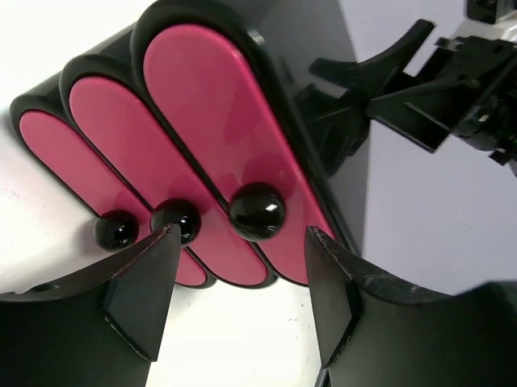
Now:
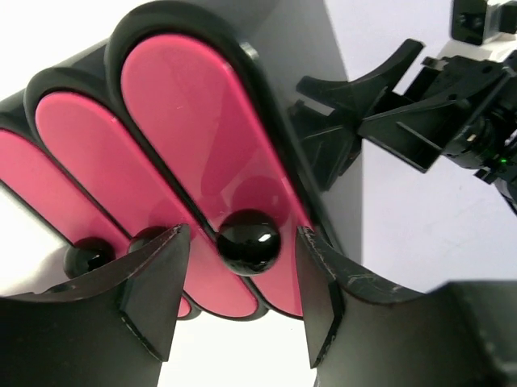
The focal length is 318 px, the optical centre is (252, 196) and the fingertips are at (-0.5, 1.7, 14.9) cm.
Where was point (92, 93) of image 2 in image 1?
[118, 78]
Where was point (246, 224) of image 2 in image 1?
[254, 195]
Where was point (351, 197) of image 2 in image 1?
[359, 179]
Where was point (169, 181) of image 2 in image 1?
[186, 157]
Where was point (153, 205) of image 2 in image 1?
[172, 179]
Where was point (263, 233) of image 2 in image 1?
[270, 203]
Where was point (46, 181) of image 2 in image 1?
[77, 157]
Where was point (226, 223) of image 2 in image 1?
[237, 195]
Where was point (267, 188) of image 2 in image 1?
[274, 163]
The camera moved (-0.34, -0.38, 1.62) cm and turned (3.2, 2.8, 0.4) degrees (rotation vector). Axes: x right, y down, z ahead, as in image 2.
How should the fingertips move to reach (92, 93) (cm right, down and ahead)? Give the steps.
Match in image 1: (118, 78)
Lens distortion: small
Without the rotation = (118, 78) rotated by (-3.2, -2.8, -0.4) degrees = (101, 96)
Parallax in x = 101 - 92 = 9 px, too small to triangulate
Depth ≈ 13.0 cm
Right of the camera = (x - centre x) * depth / focal length = (92 - 252) * 13.0 / 318 = -6.5 cm
Down from the camera = (y - centre y) * depth / focal length = (93 - 196) * 13.0 / 318 = -4.2 cm
From the fingertips = (right, down, depth) - fingertips = (-6.5, -4.2, 13.0) - (-0.5, 1.7, 14.9) = (-6.0, -5.9, -1.9) cm
Between the fingers? no
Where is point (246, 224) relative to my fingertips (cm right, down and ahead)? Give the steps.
Match in image 1: (254, 195)
Lens distortion: small
Without the rotation = (254, 195) rotated by (-3.2, -2.8, -0.4) degrees = (238, 213)
Parallax in y = 213 - 224 = -11 px
Pixels from centre = 213 - 196 = 17 px
Depth = (focal length * move down - pixels from centre * move ahead) / parallax = (318 * (-0.38) - 17 * 1.62) / (-11) = (-120.84 - 27.54) / (-11) = -148.38 / (-11) = 13.5 cm
Right of the camera = (x - centre x) * depth / focal length = (246 - 252) * 13.5 / 318 = -0.3 cm
Down from the camera = (y - centre y) * depth / focal length = (224 - 196) * 13.5 / 318 = 1.2 cm
From the fingertips = (right, down, depth) - fingertips = (-0.3, 1.2, 13.5) - (-0.5, 1.7, 14.9) = (0.2, -0.5, -1.4) cm
Between the fingers? maybe
